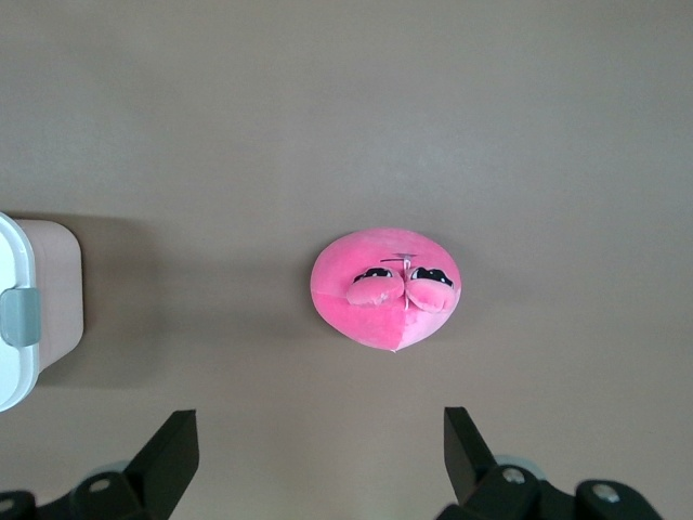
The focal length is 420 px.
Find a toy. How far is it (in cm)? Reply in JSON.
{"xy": [386, 286], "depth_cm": 41.6}
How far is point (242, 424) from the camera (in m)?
0.64
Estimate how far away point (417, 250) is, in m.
0.50
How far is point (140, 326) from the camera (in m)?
0.62
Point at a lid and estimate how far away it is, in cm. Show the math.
Position in the image: (20, 302)
Edges: (20, 228), (20, 401)
Size in the image = 401 - 228 = 173 px
Physical size ≈ 19.9 cm
Depth = focal length × physical size / size in the image = 420 × 19.9 / 173 = 48.3 cm
